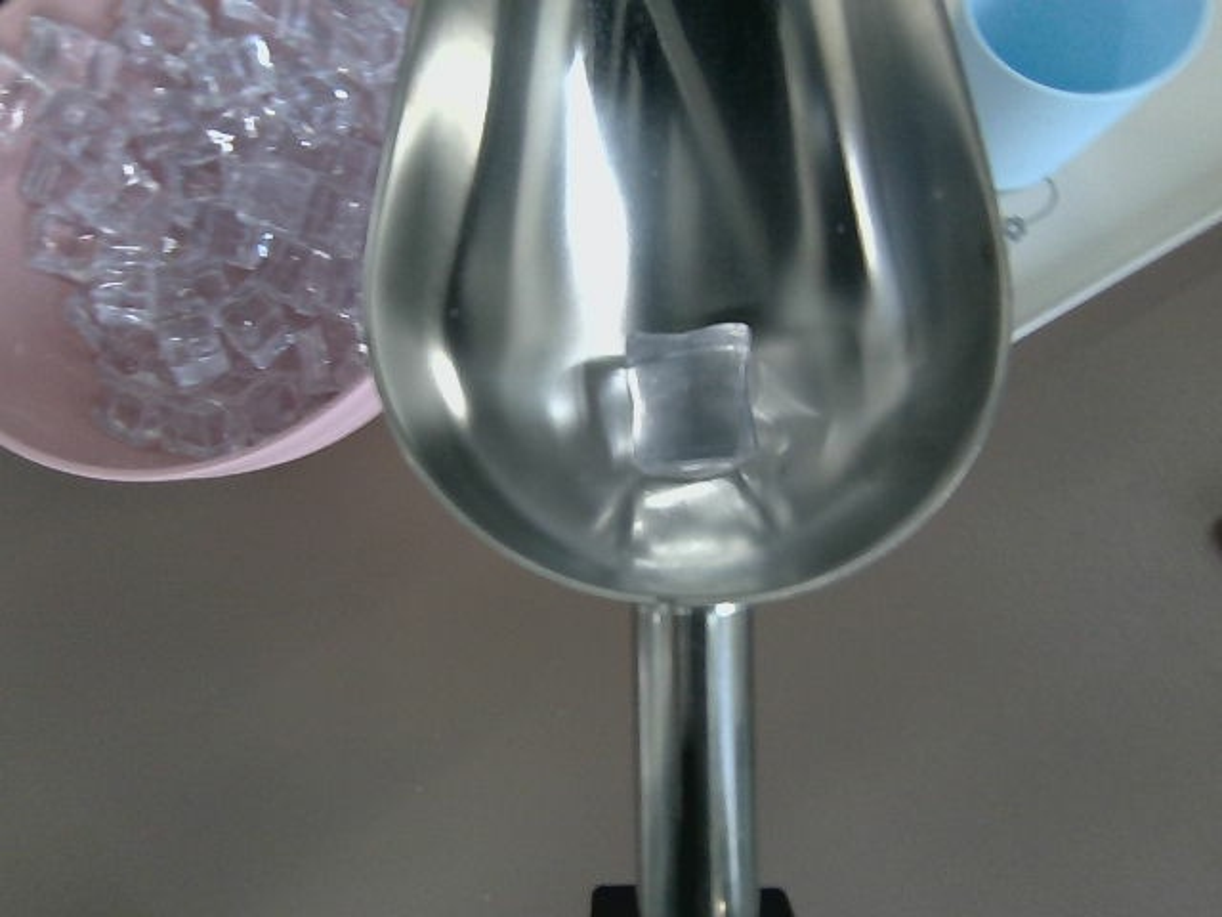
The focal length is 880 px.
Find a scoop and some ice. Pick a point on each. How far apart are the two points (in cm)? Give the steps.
Scoop: at (690, 310), depth ≈ 14.8 cm
Ice: at (694, 425), depth ≈ 13.8 cm
Difference across the image ≈ 2.0 cm
Depth difference = 14.8 − 13.8 = 1.0 cm
Total distance = √(difference across the image² + depth difference²) = √(2.0² + 1.0²) = 2.2 cm
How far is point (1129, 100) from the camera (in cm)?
27.0
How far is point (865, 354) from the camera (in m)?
0.140
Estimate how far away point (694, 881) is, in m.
0.114
